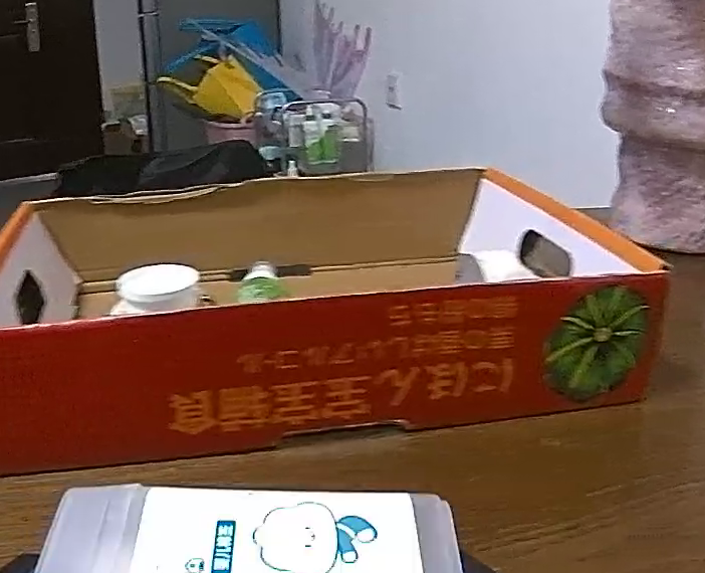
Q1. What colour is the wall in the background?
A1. The wall is white.

Q2. What is the distance between the camera and the surface at (408, 558)? Roughly is fine.
A2. I'd say 0.12 m.

Q3. How far away from the viewer does the surface at (532, 253) sit? Roughly is fine.
A3. Close to 0.46 m.

Q4. Roughly how far is the carton near (310, 364) from the surface at (408, 558) in the actual scene? Roughly is fine.
A4. Straight line: 0.19 m.

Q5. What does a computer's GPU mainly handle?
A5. Graphics and parallel calculations

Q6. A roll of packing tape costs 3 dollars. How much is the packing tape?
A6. The packing tape costs 3 dollars.

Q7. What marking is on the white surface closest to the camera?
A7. It has a cartoon character with blue details.

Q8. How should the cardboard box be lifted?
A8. By the handle holes, kept level

Q9. For this image, determine the depth of the carton near (310, 364). Roughly is fine.
A9. Roughly 0.31 m.

